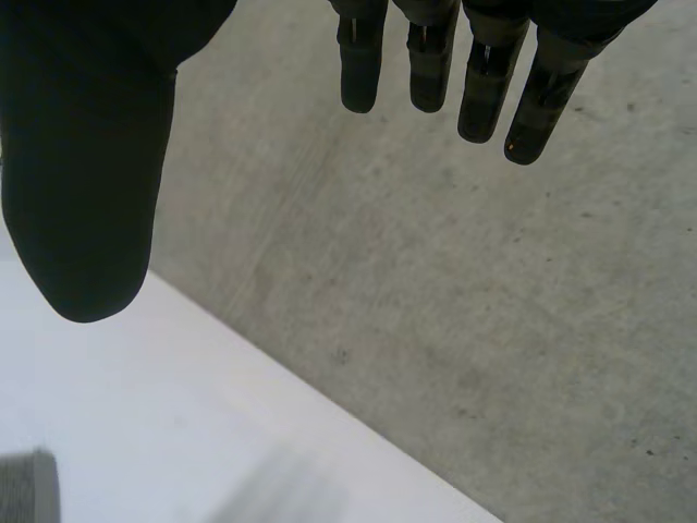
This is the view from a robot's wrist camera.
Is the spot at pixel (190, 121) further away from the camera than the spot at pixel (659, 462)? Yes or no?
Answer: yes
Is the spot at pixel (27, 284) further away from the camera than the spot at pixel (494, 446)? Yes or no?
Answer: no
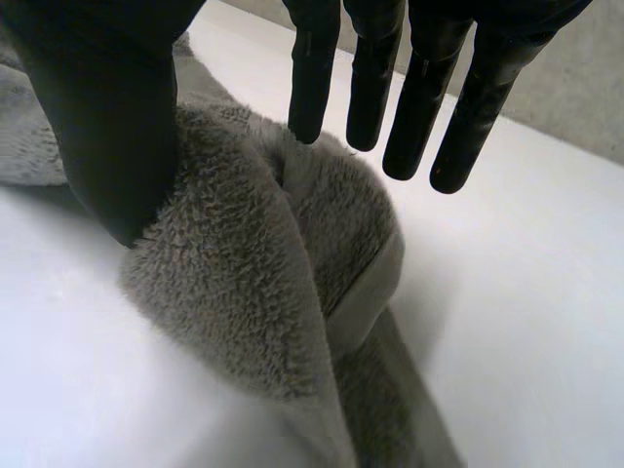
Is the spot at pixel (278, 431) further away from the camera than the spot at pixel (593, 369)? Yes or no?
Answer: no
Is the spot at pixel (621, 236) further away from the camera than the spot at pixel (69, 220)? Yes or no?
Answer: yes
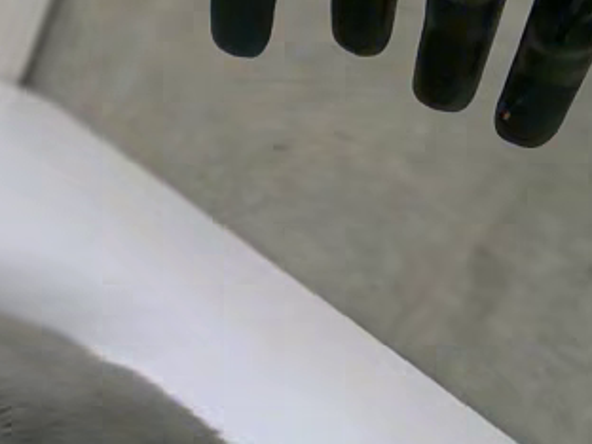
Is the spot at pixel (52, 61) further away from the camera than the spot at pixel (145, 190)? Yes or no?
Answer: yes
